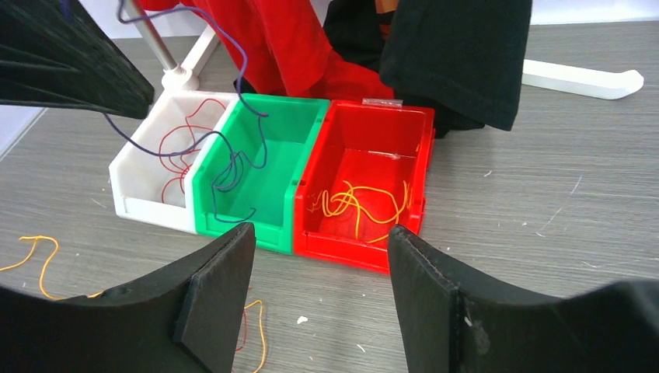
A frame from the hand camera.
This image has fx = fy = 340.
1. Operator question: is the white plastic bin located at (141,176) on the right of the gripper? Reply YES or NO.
NO
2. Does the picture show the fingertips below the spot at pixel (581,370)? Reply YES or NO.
NO.
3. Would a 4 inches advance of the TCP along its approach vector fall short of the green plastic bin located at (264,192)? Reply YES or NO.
YES
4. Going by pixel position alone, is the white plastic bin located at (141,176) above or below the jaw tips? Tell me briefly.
In the image, the white plastic bin located at (141,176) is above the jaw tips.
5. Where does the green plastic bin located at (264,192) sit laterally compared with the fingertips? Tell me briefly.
Something like 3.0 inches to the left.
